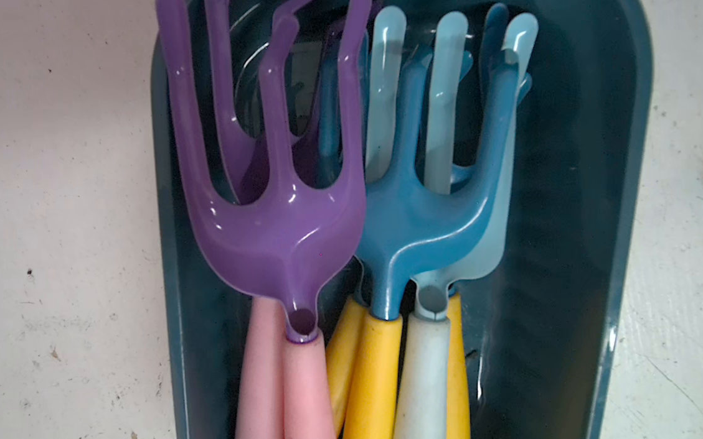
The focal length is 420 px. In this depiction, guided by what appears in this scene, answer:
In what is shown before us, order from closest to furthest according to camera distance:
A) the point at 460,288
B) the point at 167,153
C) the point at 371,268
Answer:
1. the point at 167,153
2. the point at 371,268
3. the point at 460,288

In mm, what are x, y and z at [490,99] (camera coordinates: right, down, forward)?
(48, -40, 159)

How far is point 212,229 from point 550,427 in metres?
0.163

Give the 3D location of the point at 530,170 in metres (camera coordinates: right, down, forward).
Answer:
(0.079, -0.020, 0.200)

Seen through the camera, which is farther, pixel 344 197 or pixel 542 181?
pixel 542 181

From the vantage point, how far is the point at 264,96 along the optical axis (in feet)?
0.467

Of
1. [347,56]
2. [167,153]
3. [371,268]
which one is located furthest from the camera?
[371,268]

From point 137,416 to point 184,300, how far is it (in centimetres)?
11.9

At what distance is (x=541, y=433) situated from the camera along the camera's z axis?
0.194 meters

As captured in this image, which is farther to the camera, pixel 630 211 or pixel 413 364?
pixel 413 364

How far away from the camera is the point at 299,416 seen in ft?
0.559

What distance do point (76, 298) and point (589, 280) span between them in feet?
0.771

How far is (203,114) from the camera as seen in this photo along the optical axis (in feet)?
0.457

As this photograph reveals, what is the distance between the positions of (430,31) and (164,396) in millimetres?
214

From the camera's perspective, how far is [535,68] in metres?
0.189

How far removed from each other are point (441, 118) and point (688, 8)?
131 mm

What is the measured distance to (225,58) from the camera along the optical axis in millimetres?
134

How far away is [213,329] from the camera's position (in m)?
0.175

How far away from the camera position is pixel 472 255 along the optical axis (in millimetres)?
185

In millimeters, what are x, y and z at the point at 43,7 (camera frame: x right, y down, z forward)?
(-140, -90, 178)

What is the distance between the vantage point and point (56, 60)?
182mm

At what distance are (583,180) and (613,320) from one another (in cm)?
4.9

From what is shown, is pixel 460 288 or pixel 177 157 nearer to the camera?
pixel 177 157
